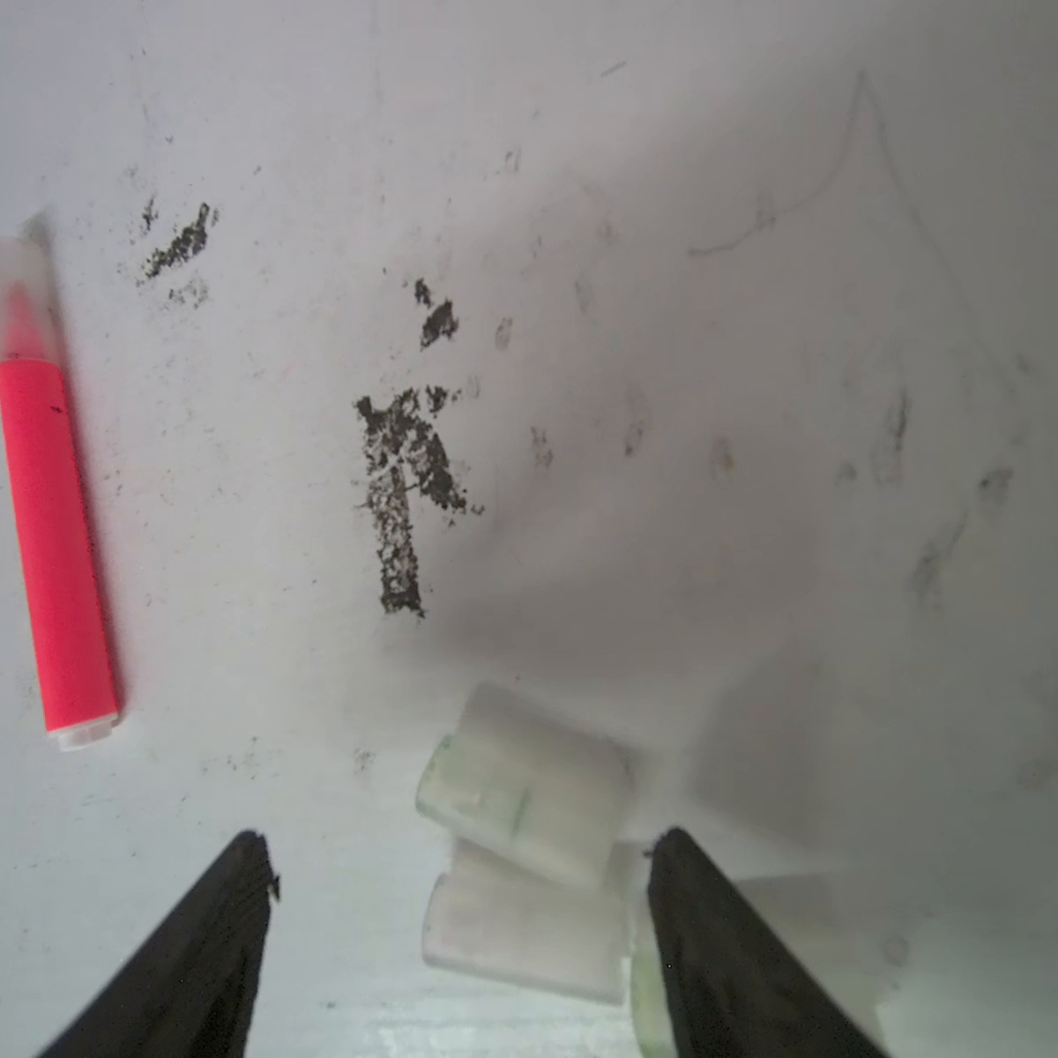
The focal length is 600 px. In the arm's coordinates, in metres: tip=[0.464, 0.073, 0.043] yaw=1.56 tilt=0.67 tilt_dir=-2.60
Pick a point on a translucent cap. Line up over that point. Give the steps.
Translucent cap: pixel (23, 294)
Going straight down, the gripper lands at: (508, 799)
Offset right in the image ≈ -0.141 m
Offset up in the image ≈ 0.118 m
Image right, in the arm's axes = (cos(yaw), sin(yaw)) = (cos(1.56), sin(1.56)) = (0.011, 1.000)
Image up, in the arm's axes = (-sin(yaw), cos(yaw)) = (-1.000, 0.011)
Move = offset right × image right + offset up × image up = -0.141 × (0.011, 1.000) + 0.118 × (-1.000, 0.011) = (-0.120, -0.140) m
New position = tip + move = (0.464, 0.073) + (-0.120, -0.140) = (0.344, -0.067) m
Length of the move = √((-0.120)² + (-0.140)²) = 0.184 m
Lined up before moving (within 0.02 m)? 0.184 ≥ 0.02, so no
